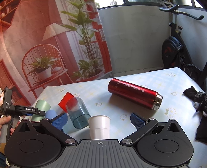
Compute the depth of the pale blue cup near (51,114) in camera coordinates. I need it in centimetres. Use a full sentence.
The range from the camera to the pale blue cup near (51,114) is 30.3 cm.
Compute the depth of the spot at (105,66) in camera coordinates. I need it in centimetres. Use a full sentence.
In camera coordinates, the spot at (105,66) has a depth of 107.8 cm.
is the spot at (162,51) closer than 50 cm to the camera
No.
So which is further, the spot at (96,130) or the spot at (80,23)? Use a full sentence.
Out of the spot at (96,130) and the spot at (80,23), the one further from the camera is the spot at (80,23).
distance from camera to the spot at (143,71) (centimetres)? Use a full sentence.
The camera is separated from the spot at (143,71) by 133.3 cm.
